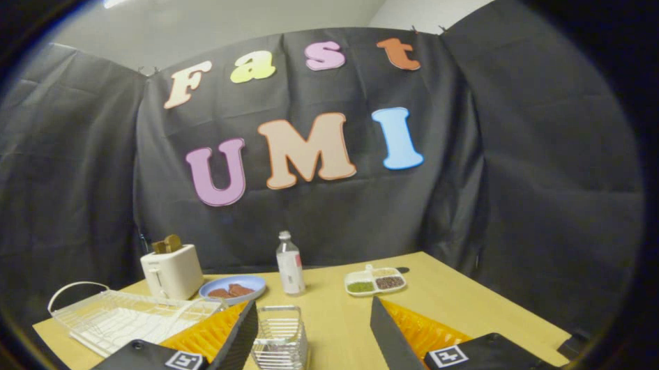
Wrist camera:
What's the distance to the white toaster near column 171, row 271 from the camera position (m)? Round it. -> The white toaster near column 171, row 271 sits about 0.46 metres away.
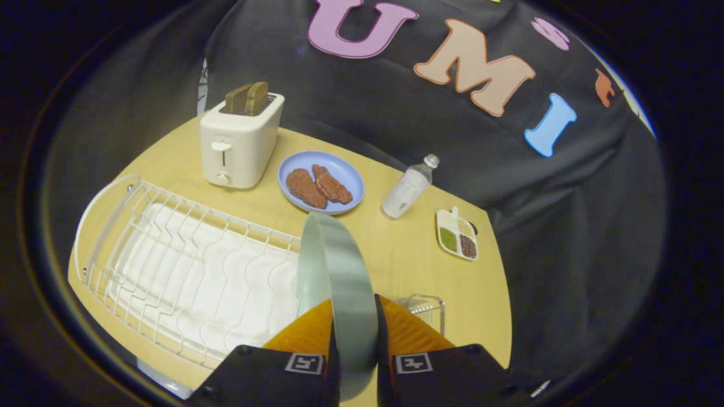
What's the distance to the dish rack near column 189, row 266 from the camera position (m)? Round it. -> The dish rack near column 189, row 266 sits about 0.23 metres away.
